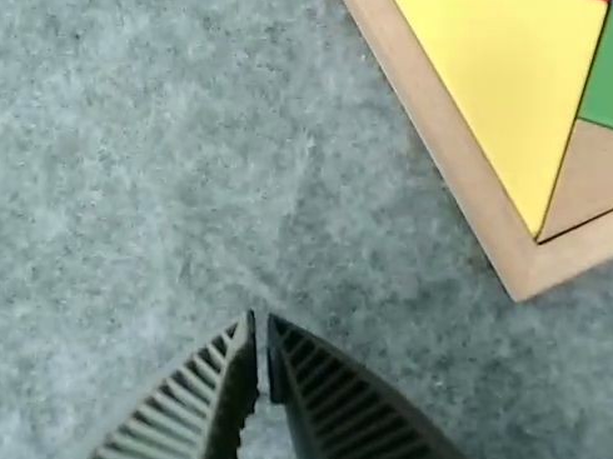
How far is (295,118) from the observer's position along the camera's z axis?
16.6 centimetres

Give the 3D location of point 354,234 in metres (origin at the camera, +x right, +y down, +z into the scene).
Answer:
(0.013, 0.001, 0.155)

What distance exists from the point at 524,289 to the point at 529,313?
0.033ft

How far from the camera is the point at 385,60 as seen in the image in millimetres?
160

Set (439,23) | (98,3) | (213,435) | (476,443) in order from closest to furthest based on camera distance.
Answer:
(213,435)
(476,443)
(439,23)
(98,3)

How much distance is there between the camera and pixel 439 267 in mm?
150

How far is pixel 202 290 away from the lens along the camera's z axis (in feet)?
0.51

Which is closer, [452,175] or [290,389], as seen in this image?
[290,389]

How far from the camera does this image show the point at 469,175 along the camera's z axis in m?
0.15

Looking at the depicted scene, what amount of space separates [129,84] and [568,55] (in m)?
0.12

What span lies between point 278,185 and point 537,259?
7.1 cm

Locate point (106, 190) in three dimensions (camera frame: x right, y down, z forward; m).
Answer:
(-0.058, -0.011, 0.166)

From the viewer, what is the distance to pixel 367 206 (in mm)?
156

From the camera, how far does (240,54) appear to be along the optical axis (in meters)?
0.17

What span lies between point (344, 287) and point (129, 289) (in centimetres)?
6.0

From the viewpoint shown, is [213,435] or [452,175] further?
[452,175]

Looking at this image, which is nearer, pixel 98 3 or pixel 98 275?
pixel 98 275

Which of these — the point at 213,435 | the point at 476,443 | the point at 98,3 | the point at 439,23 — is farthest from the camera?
the point at 98,3

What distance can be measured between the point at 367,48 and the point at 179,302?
0.299ft

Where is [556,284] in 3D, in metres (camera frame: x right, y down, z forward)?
(0.065, 0.014, 0.146)

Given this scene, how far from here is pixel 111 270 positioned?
6.28 inches

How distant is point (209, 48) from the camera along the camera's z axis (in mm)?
175

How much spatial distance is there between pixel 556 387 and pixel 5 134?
0.17 metres
